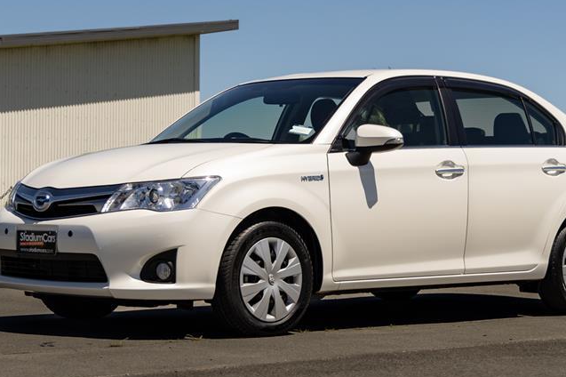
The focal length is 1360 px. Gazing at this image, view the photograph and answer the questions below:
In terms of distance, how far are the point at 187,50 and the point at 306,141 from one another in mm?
24546

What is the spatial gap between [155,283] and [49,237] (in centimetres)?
74

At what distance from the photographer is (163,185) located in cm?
797

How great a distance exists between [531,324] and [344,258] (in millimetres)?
1465

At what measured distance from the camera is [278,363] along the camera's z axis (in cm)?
682

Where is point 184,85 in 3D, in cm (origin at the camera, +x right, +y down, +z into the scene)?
(-240, -250, 3295)

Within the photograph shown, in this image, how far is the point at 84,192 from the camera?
26.5 ft

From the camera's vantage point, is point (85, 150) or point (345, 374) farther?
point (85, 150)

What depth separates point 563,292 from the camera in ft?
32.4

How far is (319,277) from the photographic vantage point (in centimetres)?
852

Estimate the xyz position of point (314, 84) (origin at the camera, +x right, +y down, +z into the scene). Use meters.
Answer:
(0.21, -0.71, 9.34)

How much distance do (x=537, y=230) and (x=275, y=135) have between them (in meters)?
2.18

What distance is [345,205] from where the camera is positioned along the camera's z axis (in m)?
8.62

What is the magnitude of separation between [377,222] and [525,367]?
2.29 metres

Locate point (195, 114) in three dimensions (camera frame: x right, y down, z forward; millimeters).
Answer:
(-622, -530, 9669)

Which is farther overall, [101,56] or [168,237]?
[101,56]

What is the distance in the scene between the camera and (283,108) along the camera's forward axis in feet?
30.0

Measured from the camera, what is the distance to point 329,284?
8.55m

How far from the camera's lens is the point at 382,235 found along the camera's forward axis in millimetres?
8823

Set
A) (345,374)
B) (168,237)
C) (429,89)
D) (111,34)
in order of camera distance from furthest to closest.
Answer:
(111,34) > (429,89) > (168,237) > (345,374)

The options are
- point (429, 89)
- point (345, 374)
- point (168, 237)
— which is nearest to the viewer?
point (345, 374)

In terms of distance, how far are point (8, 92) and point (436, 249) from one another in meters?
23.2

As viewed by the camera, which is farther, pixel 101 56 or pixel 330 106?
pixel 101 56
